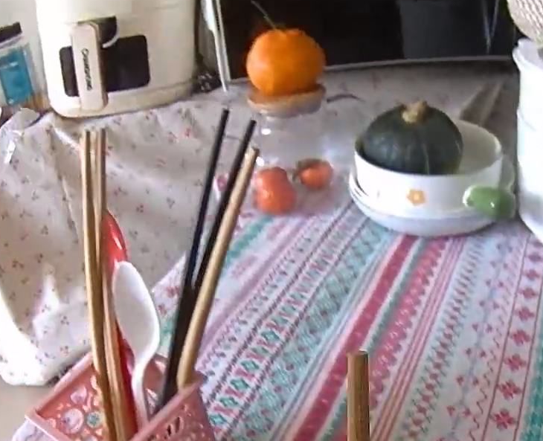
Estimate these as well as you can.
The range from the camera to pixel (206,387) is 41 cm.
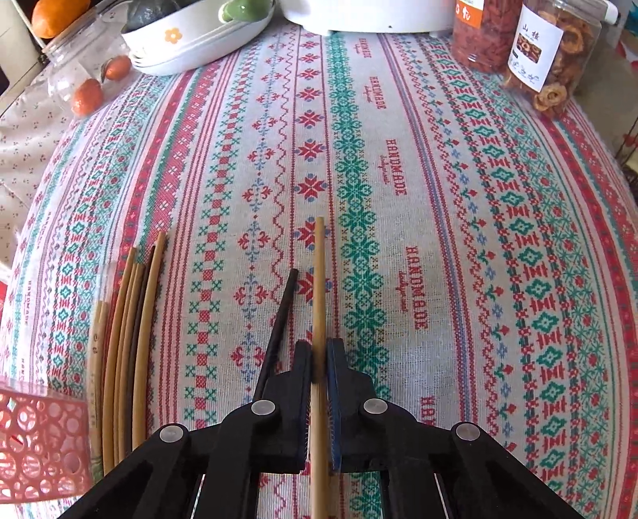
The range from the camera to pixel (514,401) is 11 cm.
